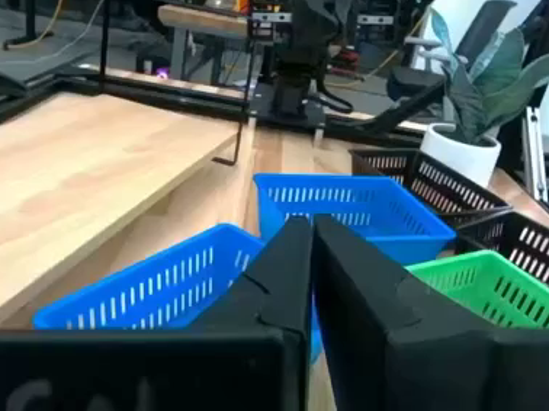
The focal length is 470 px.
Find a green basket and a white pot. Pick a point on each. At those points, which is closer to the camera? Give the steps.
Green basket: at (475, 278), depth ≈ 37.9 cm
White pot: at (469, 159), depth ≈ 61.5 cm
Depths: 37.9 < 61.5
Closer: green basket
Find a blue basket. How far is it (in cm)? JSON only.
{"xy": [156, 295], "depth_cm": 30.2}
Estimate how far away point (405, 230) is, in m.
0.454
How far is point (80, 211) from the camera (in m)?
0.356
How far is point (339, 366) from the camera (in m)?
0.081
